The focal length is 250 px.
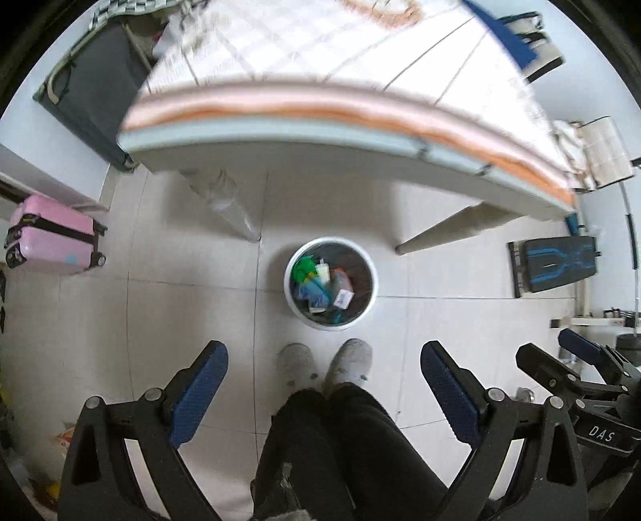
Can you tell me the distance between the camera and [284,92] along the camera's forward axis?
17.8 centimetres

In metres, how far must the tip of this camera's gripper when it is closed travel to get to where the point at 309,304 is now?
0.629

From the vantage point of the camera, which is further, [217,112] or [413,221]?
[413,221]

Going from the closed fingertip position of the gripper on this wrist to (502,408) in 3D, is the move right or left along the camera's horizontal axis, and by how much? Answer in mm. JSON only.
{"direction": "right", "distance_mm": 63}

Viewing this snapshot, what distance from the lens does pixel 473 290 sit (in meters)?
1.062

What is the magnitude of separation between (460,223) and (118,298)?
134.0 cm

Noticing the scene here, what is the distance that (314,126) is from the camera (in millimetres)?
193

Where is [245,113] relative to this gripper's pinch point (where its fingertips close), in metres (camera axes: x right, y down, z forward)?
(-0.069, -0.176, 0.047)

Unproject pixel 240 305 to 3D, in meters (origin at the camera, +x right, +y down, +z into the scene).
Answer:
(-0.319, 0.129, 0.918)

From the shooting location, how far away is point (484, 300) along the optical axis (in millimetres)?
1065

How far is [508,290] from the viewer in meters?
1.097

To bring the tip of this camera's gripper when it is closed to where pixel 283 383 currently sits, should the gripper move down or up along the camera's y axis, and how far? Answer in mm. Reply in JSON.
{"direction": "down", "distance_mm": 407}

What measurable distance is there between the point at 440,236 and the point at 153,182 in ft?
4.032

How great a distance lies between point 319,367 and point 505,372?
3.565 ft

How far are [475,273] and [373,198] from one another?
64.0 cm

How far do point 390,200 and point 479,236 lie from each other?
1.795ft

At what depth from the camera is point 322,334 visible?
94.8 cm

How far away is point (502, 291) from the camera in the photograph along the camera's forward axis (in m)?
1.090

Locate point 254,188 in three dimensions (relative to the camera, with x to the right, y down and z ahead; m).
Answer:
(-0.290, -0.358, 0.978)

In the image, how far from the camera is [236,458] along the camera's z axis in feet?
2.698

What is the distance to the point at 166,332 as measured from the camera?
0.856 meters

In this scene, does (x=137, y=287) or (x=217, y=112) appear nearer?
(x=217, y=112)

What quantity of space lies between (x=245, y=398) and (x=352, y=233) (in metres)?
0.816

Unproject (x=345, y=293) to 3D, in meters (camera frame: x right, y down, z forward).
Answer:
(0.063, 0.059, 0.679)
